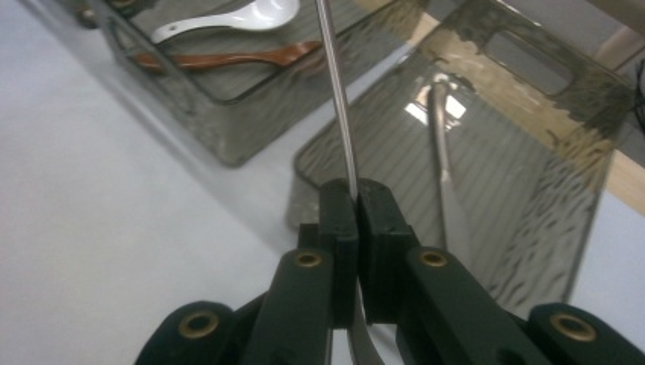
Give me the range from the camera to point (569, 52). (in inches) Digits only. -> 11.0
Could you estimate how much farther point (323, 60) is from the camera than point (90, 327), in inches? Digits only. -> 1.7
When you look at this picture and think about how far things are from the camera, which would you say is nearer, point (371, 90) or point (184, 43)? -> point (371, 90)
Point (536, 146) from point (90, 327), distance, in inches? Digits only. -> 15.2
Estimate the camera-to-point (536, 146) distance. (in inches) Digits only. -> 12.6
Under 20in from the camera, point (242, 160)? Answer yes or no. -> yes
